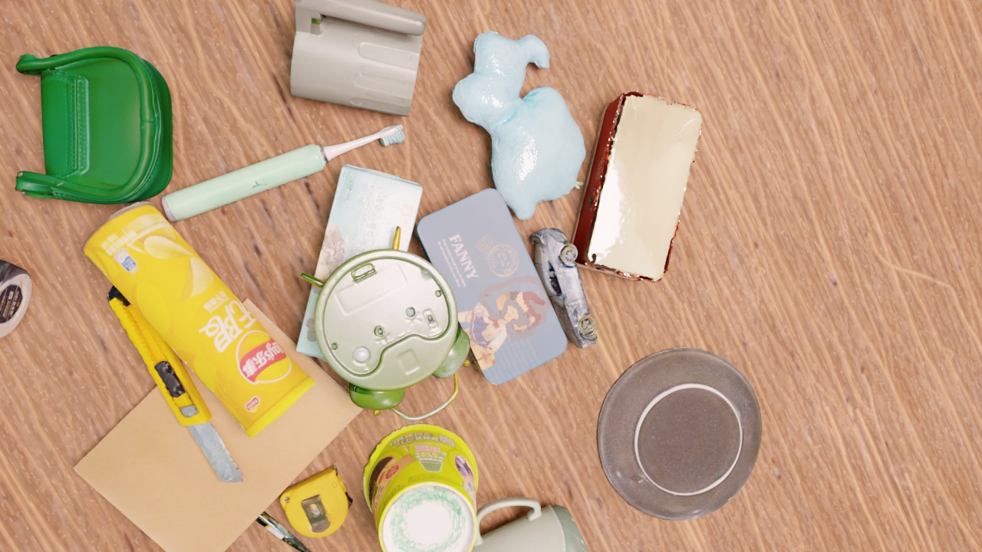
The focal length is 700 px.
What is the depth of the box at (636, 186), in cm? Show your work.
Edges: (657, 96), (613, 274)
True size ≈ 17.3 cm
Size in the image = sqrt((657 - 613)^2 + (274 - 96)^2) = 183 px
Depth = focal length * true size / size in the image = 700 * 17.3 / 183 = 66.2 cm
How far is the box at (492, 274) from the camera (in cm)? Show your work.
Edges: (455, 202), (533, 369)
True size ≈ 17.2 cm
Size in the image = sqrt((533 - 455)^2 + (369 - 202)^2) = 184 px
Depth = focal length * true size / size in the image = 700 * 17.2 / 184 = 65.4 cm
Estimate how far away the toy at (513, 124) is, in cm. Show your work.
Edges: (481, 33), (561, 197)
True size ≈ 17.0 cm
Size in the image = sqrt((561 - 481)^2 + (197 - 33)^2) = 182 px
Depth = focal length * true size / size in the image = 700 * 17.0 / 182 = 65.4 cm
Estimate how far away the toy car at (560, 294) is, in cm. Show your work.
Edges: (546, 228), (580, 347)
True size ≈ 11.8 cm
Size in the image = sqrt((580 - 546)^2 + (347 - 228)^2) = 124 px
Depth = focal length * true size / size in the image = 700 * 11.8 / 124 = 66.6 cm
